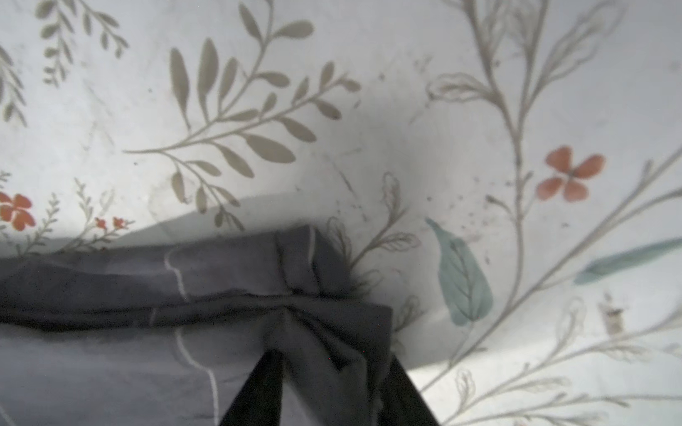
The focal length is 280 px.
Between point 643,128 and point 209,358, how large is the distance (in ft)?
0.433

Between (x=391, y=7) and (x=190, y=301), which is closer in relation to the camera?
(x=391, y=7)

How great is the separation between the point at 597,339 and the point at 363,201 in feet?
0.262

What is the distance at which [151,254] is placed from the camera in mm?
89

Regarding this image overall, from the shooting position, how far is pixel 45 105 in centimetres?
7.9

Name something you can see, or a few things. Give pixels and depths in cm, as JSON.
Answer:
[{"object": "pillowcase", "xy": [95, 373], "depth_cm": 10.2}]

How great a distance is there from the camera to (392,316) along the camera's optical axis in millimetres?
86

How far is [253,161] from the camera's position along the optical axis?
0.255ft

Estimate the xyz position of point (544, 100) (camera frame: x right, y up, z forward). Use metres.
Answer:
(0.047, 0.024, 0.066)

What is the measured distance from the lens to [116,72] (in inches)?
2.89

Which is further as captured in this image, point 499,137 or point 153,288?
point 153,288

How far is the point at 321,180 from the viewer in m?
0.078

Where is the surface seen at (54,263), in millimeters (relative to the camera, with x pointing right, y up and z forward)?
(-100, -16, 95)

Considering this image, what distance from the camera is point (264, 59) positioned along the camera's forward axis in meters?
0.069

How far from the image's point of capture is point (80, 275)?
93mm

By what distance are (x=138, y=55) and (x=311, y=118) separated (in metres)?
0.048

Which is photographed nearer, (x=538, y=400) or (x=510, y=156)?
(x=510, y=156)
